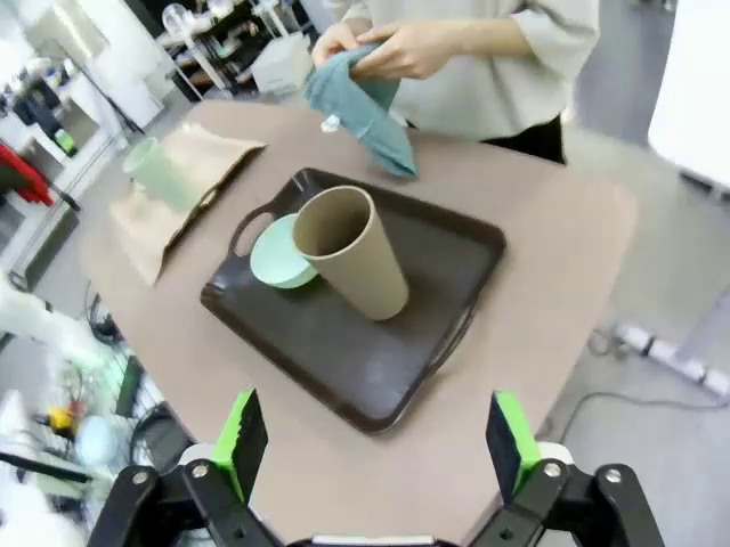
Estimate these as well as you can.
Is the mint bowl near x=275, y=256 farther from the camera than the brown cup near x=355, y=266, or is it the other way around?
The mint bowl
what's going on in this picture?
a gripper with green-padded fingers faces a table holding a dark tray with a tall cup and a small bowl on it, while a person across the table handles a teal cloth.
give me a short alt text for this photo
cup and bowl on a dark tray
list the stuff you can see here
a dark tray, a tall taupe cup, a mint bowl, a pale green cup, a beige cloth or paper, a teal cloth, a table, a person's hands and a gripper.
